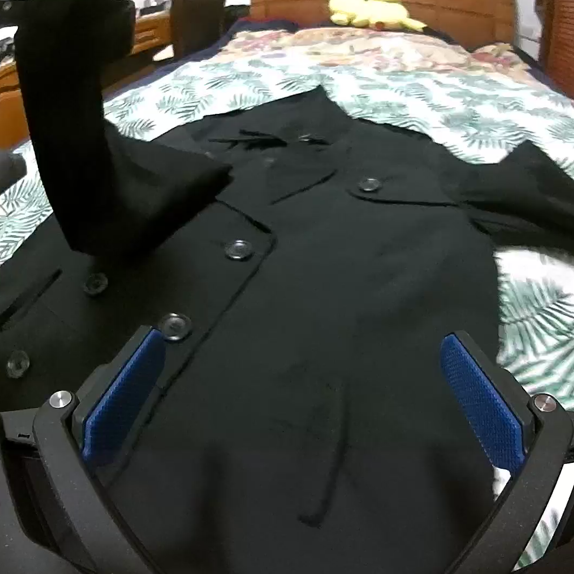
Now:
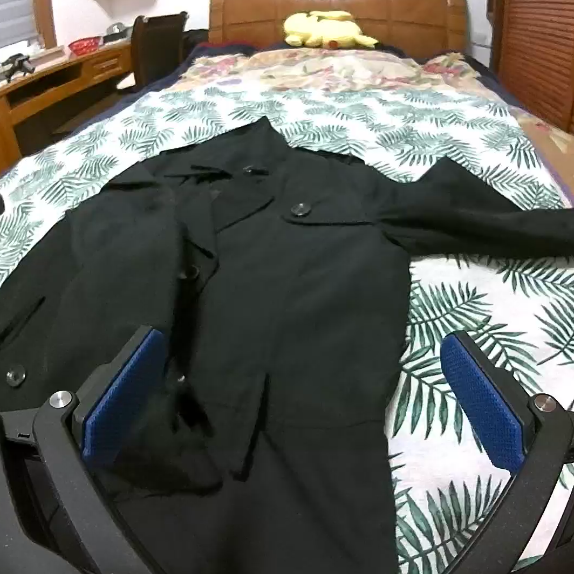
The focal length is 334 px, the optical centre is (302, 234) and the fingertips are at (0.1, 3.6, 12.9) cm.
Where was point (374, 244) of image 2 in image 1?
[458, 228]
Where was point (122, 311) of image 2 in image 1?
[153, 290]
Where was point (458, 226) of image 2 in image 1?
[545, 216]
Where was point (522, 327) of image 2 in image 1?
out of view
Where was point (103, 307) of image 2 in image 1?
[131, 287]
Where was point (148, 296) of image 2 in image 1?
[186, 275]
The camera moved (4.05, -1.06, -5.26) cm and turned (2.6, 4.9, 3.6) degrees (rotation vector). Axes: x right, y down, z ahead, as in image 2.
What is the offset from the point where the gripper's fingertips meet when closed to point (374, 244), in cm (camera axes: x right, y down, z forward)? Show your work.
Same point in image 1: (458, 228)
Lens distortion: too large to triangulate
Estimated depth ≈ 33.2 cm
Right of the camera = (x - centre x) × depth / focal length = (374 - 302) × 33.2 / 334 = 7.2 cm
Down from the camera = (y - centre y) × depth / focal length = (244 - 234) × 33.2 / 334 = 1.0 cm
Offset = (right, down, depth) - fingertips = (7.2, 1.0, 33.2) - (0.1, 3.6, 12.9) = (7.1, -2.6, 20.3) cm
Between the fingers? no
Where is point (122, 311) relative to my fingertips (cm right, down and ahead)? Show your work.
Same point in image 1: (153, 290)
Lens distortion: too large to triangulate
Estimated depth ≈ 24.3 cm
Right of the camera ≈ -14.9 cm
Down from the camera ≈ 6.4 cm
Offset = (right, down, depth) - fingertips = (-14.9, 6.4, 24.3) - (0.1, 3.6, 12.9) = (-15.0, 2.8, 11.4) cm
Between the fingers? no
